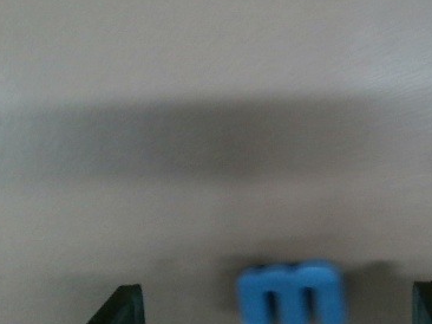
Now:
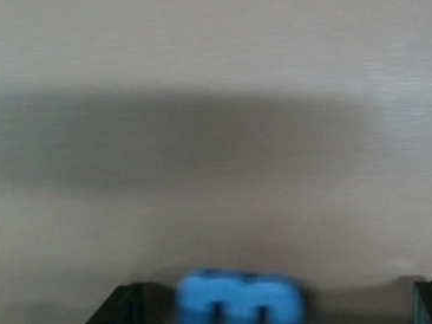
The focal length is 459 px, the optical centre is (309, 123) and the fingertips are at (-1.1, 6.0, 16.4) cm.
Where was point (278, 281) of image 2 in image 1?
[317, 264]
